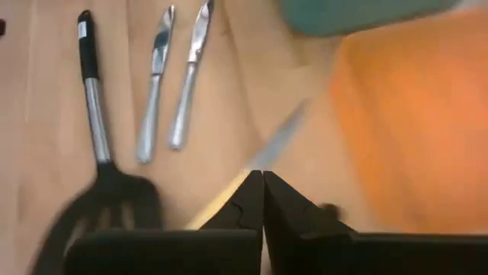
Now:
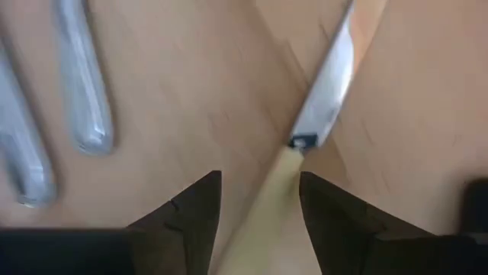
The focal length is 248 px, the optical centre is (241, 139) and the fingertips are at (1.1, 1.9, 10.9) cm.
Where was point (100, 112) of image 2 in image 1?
[180, 131]
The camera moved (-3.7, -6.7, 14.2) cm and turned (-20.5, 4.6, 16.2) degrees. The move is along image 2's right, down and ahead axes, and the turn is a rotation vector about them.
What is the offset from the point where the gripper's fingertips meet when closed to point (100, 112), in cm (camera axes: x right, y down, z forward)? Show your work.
In image 1: (180, 131)
Lens distortion: small
Corrected for the turn = (180, 131) rotated by (20.5, -4.6, -16.2) degrees = (141, 60)
Disparity in y = 60 - 112 = -52 px
Pixels from centre = 60 - 139 = -79 px
Depth = (focal length · move down - pixels from centre · move ahead) / disparity = (248 · (-6.7) - (-79) · 14.2) / (-52) = (-1661.6 - (-1121.8)) / (-52) = -539.8 / (-52) = 10.4 cm
Right of the camera = (x - centre x) · depth / focal length = (100 - 241) · 10.4 / 248 = -5.9 cm
Down from the camera = (y - centre y) · depth / focal length = (112 - 139) · 10.4 / 248 = -1.1 cm
Offset = (right, down, depth) - fingertips = (-5.9, -1.1, 10.4) - (1.1, 1.9, 10.9) = (-7.0, -3.0, -0.5) cm
Between the fingers? no
